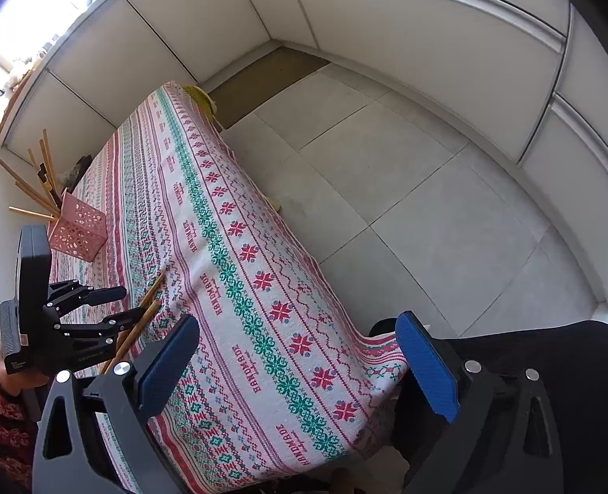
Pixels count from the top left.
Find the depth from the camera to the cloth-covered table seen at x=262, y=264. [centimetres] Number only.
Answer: 19
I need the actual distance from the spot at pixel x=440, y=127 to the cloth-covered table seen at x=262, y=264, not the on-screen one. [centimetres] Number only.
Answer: 61
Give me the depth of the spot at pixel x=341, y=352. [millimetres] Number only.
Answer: 156
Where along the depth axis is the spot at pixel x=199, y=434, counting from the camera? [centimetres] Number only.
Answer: 16
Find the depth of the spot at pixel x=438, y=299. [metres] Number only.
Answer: 0.42
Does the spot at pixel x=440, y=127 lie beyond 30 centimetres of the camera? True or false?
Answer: True.
